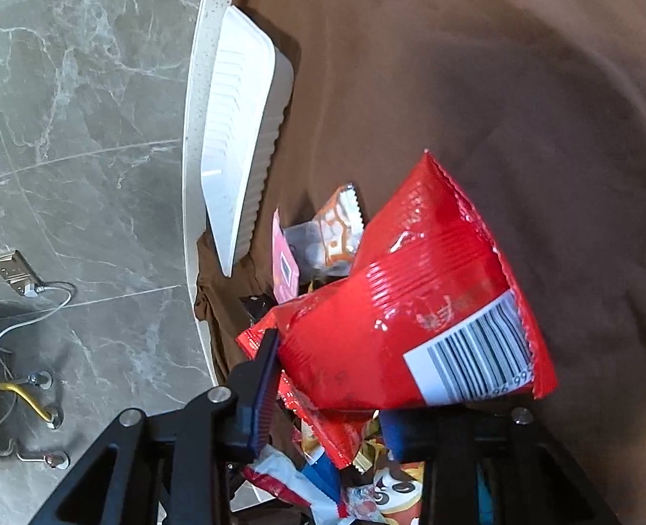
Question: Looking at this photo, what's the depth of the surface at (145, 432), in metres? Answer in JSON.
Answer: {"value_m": 0.062}

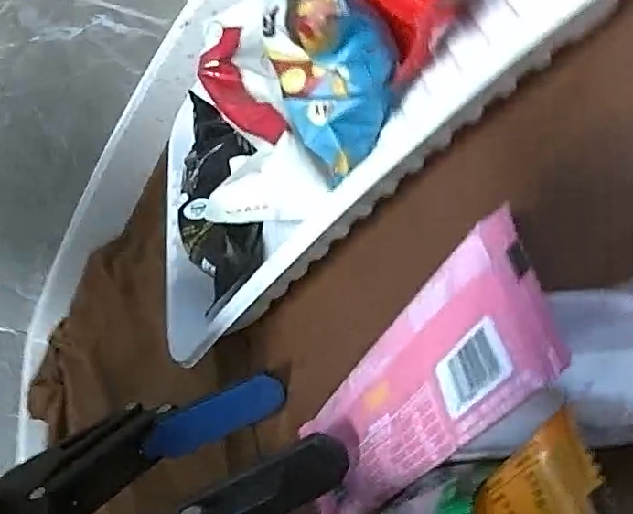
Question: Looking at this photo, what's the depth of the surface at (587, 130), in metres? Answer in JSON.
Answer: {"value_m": 0.155}

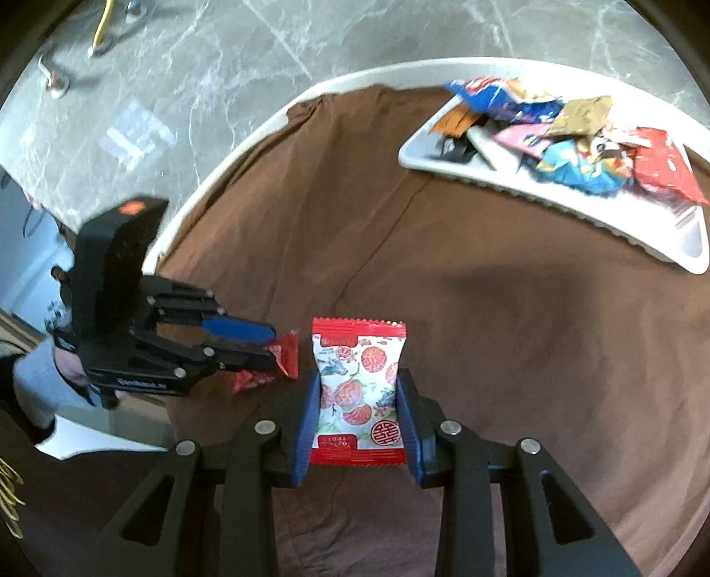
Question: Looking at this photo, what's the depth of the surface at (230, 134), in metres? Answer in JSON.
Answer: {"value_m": 0.464}

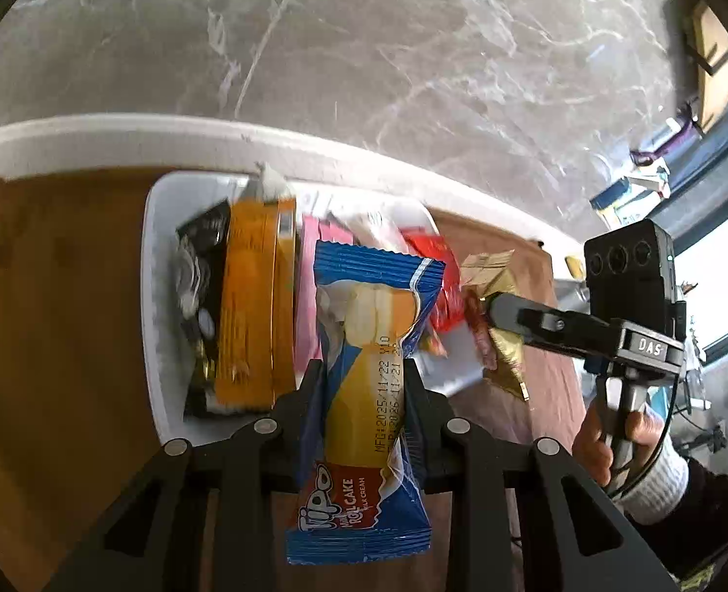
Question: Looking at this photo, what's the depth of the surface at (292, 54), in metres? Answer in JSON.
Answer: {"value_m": 0.151}

